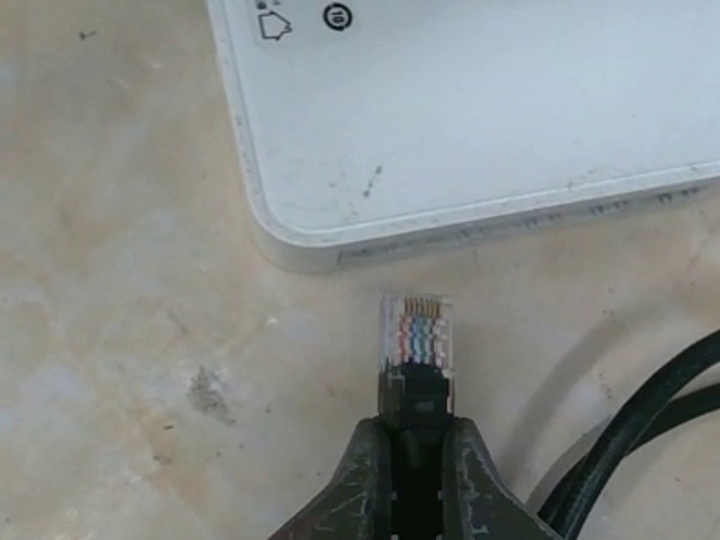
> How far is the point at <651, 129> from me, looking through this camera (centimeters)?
14.5 cm
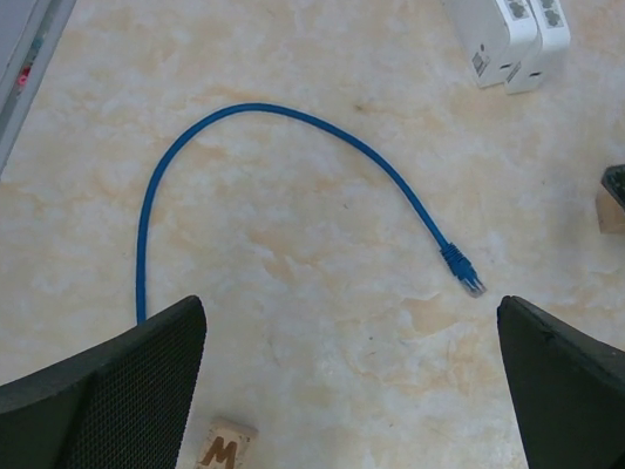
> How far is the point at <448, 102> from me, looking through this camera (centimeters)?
40.9 cm
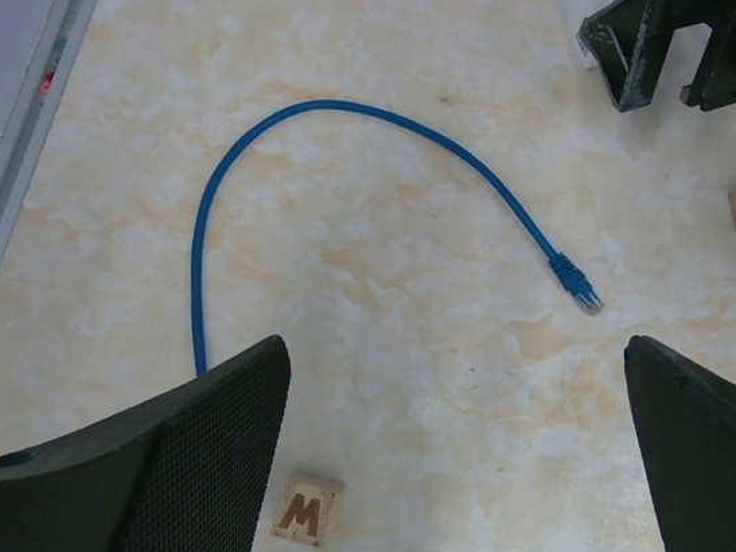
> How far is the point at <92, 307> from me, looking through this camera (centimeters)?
36.9 cm
